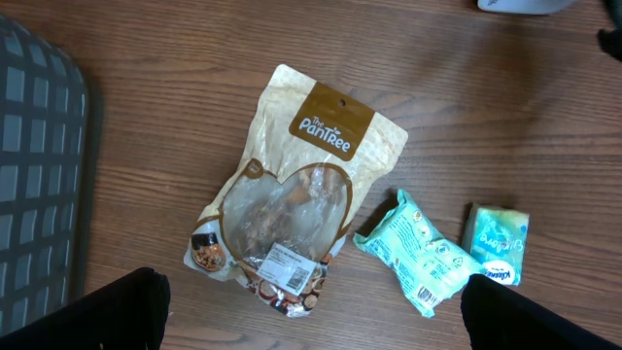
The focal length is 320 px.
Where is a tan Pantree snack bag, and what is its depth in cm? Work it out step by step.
Location: (325, 145)
Opposite edges: (247, 288), (345, 95)
Span in the image = √((345 - 247)² + (288 - 95)²) = 216 px
Physical span ≈ 21.7 cm
Distance from the camera = focal length × physical span / span in the image = 320 × 21.7 / 216 = 32.1 cm
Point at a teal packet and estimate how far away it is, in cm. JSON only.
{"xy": [432, 266], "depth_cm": 31.0}
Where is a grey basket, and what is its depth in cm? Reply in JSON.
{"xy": [44, 91], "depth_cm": 24.9}
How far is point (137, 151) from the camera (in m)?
0.345
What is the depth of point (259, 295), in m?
0.315
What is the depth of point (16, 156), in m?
0.229
